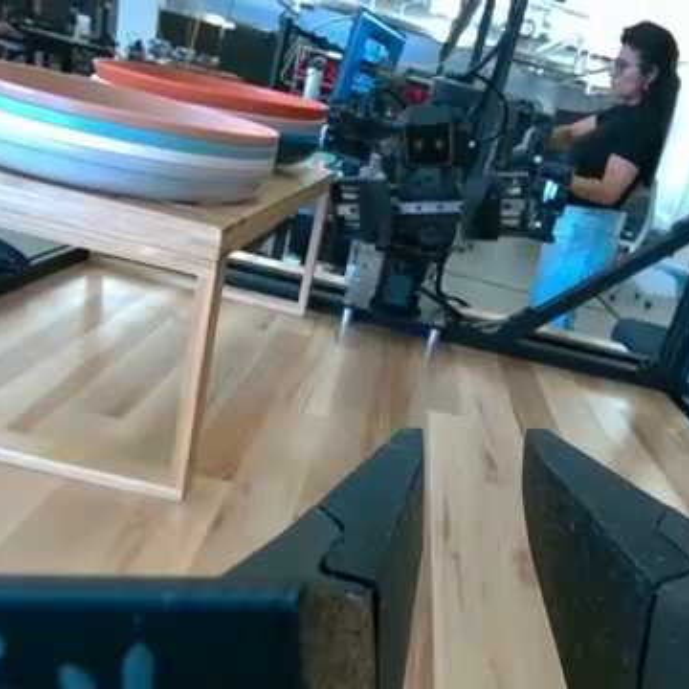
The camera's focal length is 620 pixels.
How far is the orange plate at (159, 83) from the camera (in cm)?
47.6
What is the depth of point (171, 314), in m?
0.633
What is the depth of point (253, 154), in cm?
35.6
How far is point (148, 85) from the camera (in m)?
0.459
